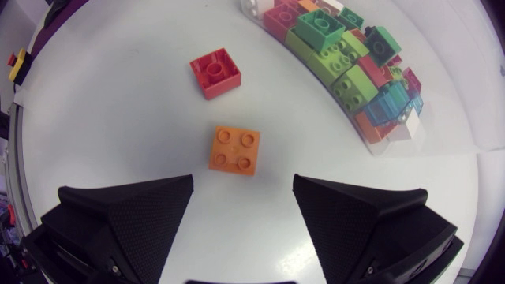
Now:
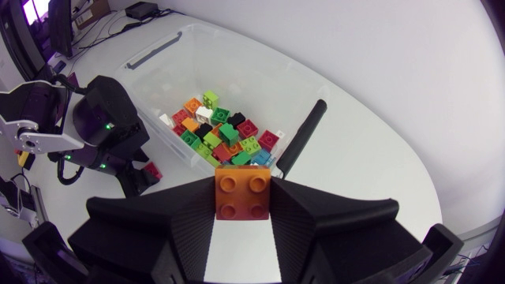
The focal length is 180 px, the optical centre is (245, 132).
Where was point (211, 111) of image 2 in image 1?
[340, 5]
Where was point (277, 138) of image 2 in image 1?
[420, 84]
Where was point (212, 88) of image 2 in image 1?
out of view
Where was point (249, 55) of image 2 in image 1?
out of view
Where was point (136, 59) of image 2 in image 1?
out of view
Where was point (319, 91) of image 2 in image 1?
out of view
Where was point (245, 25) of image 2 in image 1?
out of view
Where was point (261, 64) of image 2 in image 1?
out of view
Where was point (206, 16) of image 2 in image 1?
out of view
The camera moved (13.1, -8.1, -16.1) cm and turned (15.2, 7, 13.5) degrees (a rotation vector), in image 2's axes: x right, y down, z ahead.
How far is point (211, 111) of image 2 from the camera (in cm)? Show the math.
Same point in image 1: (340, 5)
Lens distortion: too large to triangulate
Estimated depth ≈ 35.9 cm
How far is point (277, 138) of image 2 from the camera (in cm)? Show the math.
Same point in image 1: (420, 84)
Lens distortion: too large to triangulate
Estimated depth ≈ 34.8 cm
